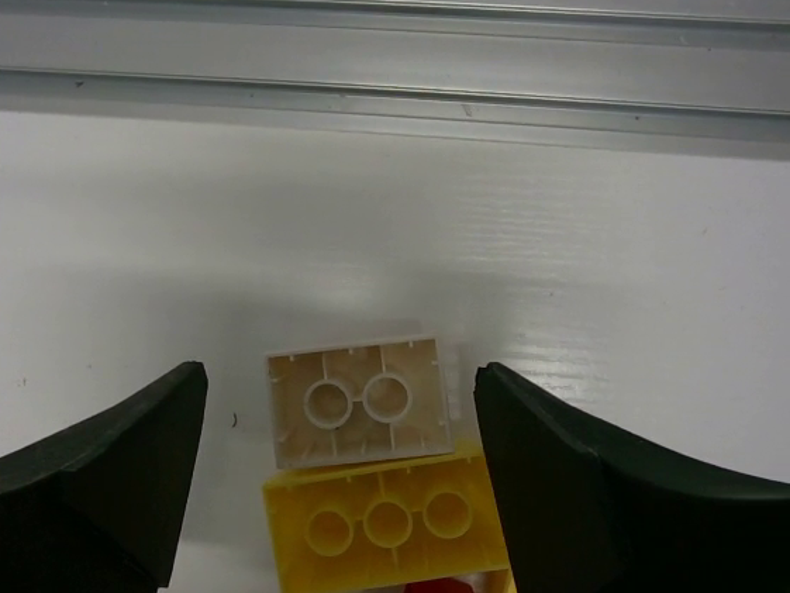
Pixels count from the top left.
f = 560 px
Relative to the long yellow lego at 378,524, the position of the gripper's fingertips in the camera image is higher.
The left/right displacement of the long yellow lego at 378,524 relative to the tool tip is 0.4 inches to the right.
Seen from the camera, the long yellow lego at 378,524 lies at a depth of 5.6 inches.
